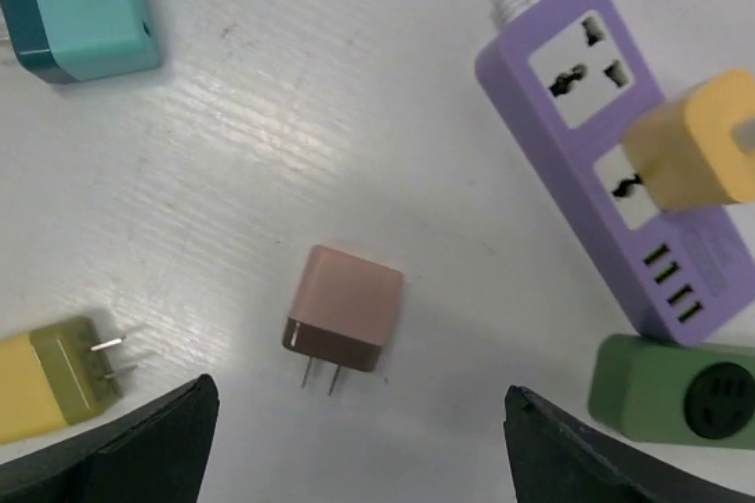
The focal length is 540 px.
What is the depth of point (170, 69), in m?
0.220
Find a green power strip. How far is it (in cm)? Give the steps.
Position in the image: (657, 393)
Edges: (705, 445), (715, 346)
Size in the image = √((715 − 705)² + (445 − 346)²) = 100 px
True size ≈ 4.7 cm
Distance = focal length × true size ÷ size in the image = 540 × 4.7 ÷ 100 = 25.4 cm
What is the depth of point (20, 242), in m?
0.224
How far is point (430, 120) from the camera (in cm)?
23.7
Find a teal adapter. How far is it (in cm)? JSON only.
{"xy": [68, 38], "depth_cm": 19.0}
